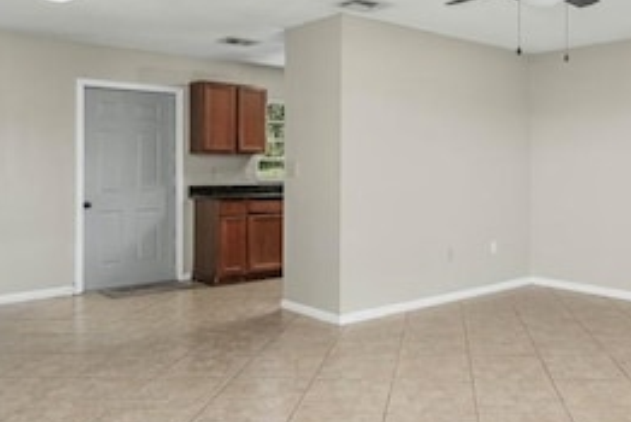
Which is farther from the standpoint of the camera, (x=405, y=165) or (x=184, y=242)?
(x=184, y=242)

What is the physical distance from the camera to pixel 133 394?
12.9 feet

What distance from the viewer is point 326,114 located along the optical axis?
204 inches

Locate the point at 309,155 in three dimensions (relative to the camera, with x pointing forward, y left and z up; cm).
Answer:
(540, 0, 49)

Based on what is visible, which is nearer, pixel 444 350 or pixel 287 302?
pixel 444 350

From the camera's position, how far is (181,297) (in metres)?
6.61

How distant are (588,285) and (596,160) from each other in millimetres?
1292

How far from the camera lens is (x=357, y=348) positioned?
14.7 feet

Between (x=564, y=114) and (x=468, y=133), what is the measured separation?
3.77ft

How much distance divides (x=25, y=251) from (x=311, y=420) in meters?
4.46

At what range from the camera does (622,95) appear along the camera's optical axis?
17.9 feet

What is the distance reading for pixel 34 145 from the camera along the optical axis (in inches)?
266

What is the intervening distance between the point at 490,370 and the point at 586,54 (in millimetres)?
3637

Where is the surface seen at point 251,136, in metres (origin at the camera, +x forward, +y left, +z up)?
(7.71, 0.68, 0.93)

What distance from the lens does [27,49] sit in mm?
6643

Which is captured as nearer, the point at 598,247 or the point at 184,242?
the point at 598,247

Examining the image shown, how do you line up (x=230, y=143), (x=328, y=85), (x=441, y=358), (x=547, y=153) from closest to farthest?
(x=441, y=358)
(x=328, y=85)
(x=547, y=153)
(x=230, y=143)

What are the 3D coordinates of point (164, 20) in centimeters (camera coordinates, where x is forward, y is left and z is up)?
(568, 124, 169)

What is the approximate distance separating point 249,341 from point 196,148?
3249mm

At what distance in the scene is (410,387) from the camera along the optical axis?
12.1 feet

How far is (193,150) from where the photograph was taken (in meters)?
7.56

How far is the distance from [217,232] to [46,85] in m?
2.20

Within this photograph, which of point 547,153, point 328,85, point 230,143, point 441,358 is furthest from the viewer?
point 230,143
